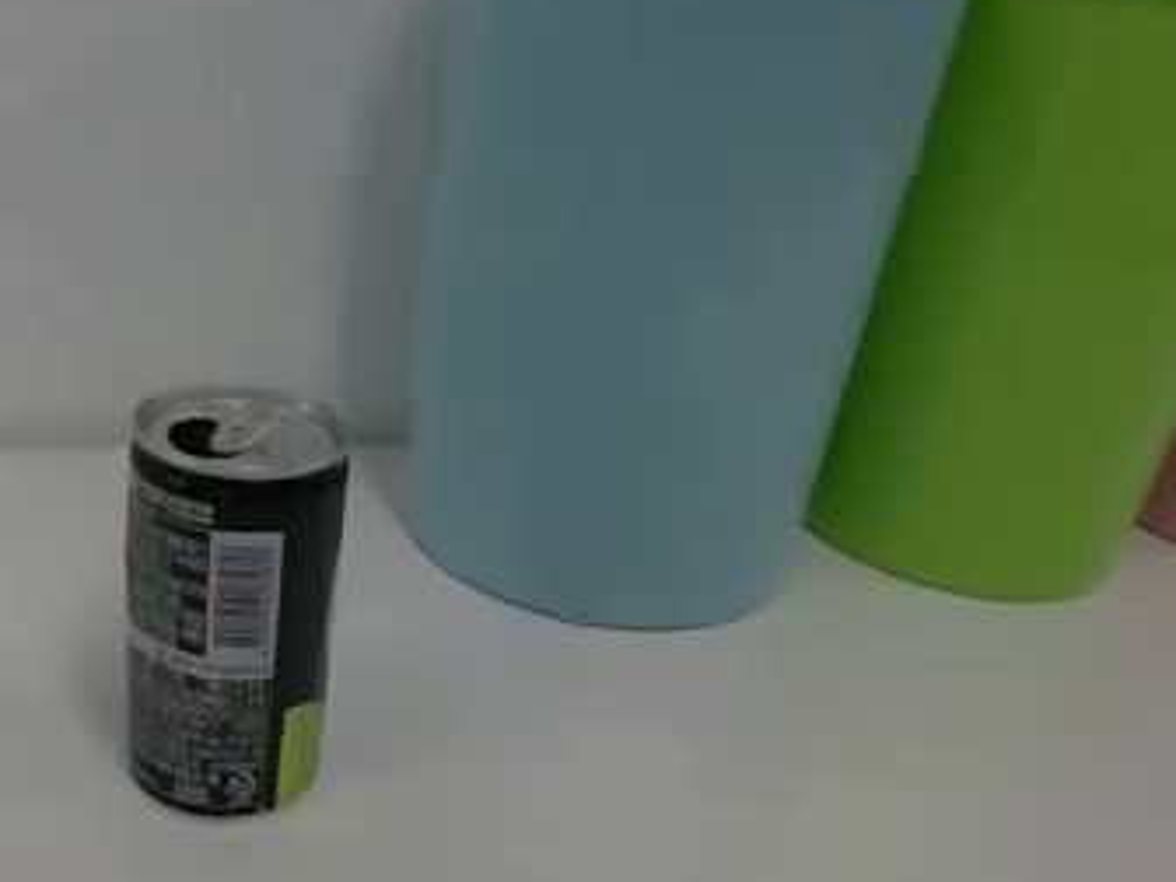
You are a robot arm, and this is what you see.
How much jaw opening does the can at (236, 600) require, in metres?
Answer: About 0.050 metres.
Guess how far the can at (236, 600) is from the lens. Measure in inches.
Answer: Its depth is about 12.9 inches.
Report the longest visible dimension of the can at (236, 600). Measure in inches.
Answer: My estimate is 4.4 inches.
